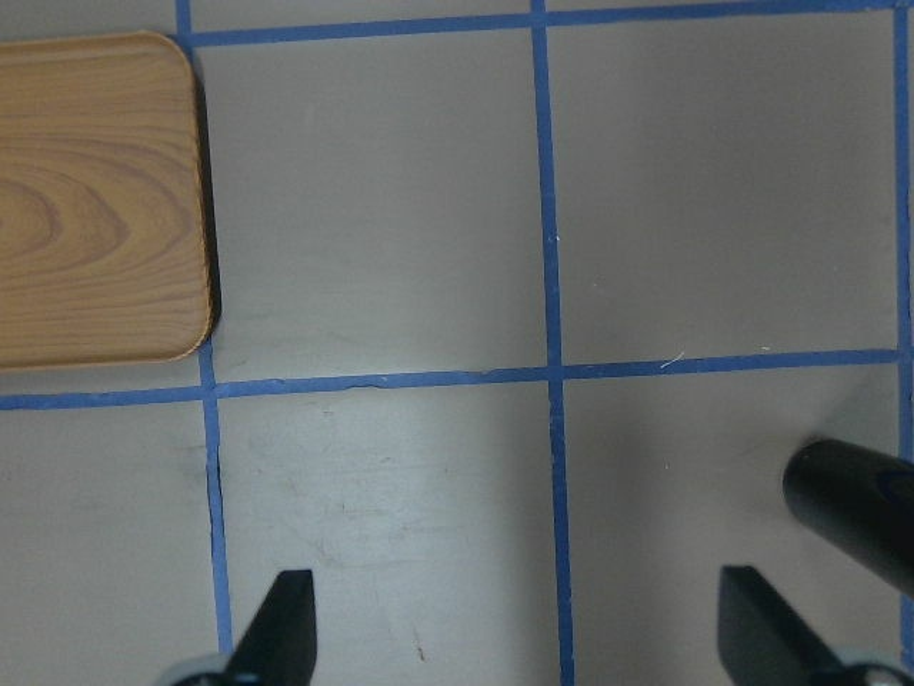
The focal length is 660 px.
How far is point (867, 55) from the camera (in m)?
0.444
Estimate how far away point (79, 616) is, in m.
0.471
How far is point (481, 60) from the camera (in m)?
0.447
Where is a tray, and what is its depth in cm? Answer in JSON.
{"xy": [86, 200], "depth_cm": 45.2}
